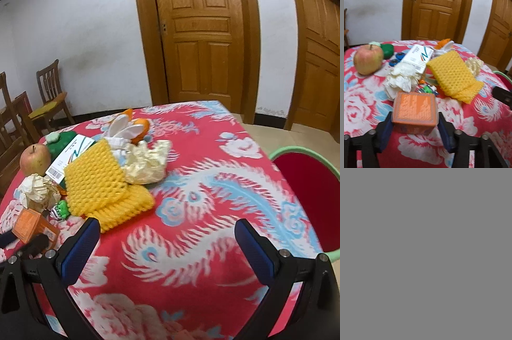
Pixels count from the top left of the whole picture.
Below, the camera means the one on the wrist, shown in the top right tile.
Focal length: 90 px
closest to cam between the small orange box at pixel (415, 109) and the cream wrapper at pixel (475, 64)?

the small orange box

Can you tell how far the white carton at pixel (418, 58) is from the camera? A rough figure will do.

19 cm

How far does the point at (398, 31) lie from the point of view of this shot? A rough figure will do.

126 cm

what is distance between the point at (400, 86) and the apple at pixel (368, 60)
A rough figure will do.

11 cm

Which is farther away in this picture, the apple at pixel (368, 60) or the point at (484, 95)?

the point at (484, 95)

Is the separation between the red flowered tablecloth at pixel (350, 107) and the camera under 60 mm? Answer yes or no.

no

